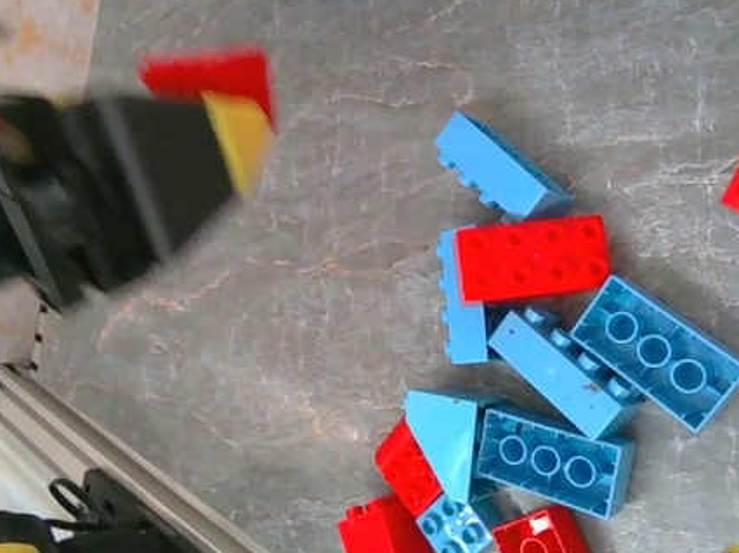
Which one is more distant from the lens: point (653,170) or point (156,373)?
Point (156,373), by depth.
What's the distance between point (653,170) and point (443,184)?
It's about 0.108 meters.
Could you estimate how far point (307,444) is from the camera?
Maybe 0.409 meters.
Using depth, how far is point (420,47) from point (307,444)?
Just about 0.239 meters.
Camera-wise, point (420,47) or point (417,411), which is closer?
Should be point (417,411).
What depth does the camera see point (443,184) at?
Maybe 0.363 meters.
